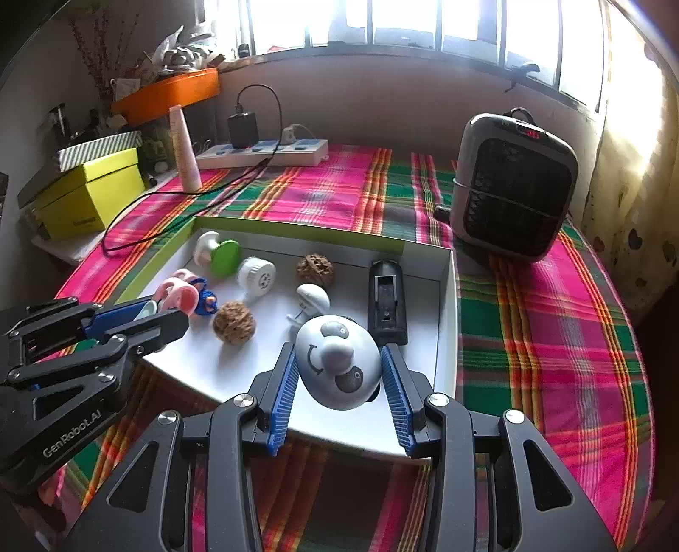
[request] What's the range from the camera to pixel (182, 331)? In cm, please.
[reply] 12.9 cm
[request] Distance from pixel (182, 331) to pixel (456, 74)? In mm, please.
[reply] 591 mm
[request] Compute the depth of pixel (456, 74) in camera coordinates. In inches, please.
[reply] 13.8 in
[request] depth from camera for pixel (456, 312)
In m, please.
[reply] 0.143 m
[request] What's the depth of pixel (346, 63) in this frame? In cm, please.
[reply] 39.5 cm
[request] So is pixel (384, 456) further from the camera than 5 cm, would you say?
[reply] Yes
